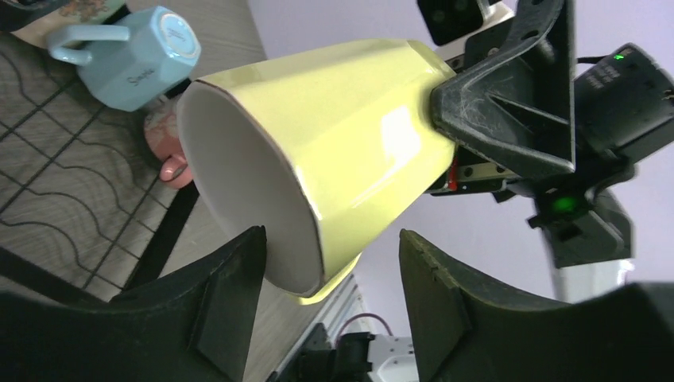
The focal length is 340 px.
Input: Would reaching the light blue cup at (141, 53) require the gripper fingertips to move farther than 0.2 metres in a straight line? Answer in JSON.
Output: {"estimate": true}
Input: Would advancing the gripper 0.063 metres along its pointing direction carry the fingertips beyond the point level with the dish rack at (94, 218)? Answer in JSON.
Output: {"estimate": false}
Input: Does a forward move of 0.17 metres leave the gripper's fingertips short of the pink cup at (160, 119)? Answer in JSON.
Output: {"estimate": true}
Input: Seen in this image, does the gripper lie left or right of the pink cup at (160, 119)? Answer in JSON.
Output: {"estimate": "right"}
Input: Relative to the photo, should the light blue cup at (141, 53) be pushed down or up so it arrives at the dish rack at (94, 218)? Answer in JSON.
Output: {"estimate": "down"}
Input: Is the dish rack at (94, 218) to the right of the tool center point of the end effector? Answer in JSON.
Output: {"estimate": false}
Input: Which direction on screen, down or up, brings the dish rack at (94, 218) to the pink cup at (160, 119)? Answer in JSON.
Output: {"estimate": "up"}
